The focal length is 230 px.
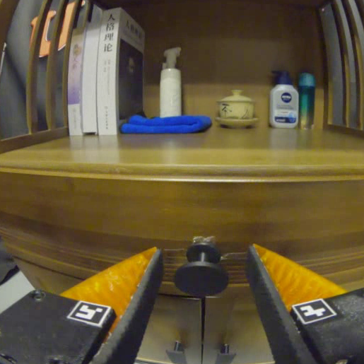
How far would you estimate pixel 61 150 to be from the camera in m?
0.236

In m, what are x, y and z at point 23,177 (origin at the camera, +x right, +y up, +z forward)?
(-0.156, 0.001, 0.182)

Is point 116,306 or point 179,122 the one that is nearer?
point 116,306

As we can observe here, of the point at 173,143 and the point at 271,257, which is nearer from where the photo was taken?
the point at 271,257

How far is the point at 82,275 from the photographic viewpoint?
214mm

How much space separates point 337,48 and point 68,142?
0.549 m

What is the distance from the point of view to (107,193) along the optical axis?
17.3cm

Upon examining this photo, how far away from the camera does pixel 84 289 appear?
0.315ft

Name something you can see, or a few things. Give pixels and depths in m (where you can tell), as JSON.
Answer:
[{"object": "sprayer", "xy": [170, 88], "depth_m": 0.421}, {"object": "knob", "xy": [201, 274], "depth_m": 0.129}, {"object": "countertop", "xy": [213, 150]}, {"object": "drawer", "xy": [213, 213], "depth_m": 0.166}]

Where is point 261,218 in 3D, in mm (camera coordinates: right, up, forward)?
(59, -33, 162)

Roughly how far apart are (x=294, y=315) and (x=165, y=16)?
1.994ft

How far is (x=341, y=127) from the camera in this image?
1.162 ft

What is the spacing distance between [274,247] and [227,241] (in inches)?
1.59

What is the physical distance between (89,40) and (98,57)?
48 mm

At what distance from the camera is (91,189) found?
17.4cm

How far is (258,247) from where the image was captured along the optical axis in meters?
0.146

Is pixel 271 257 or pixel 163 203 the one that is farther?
pixel 163 203

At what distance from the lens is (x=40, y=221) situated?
197 mm
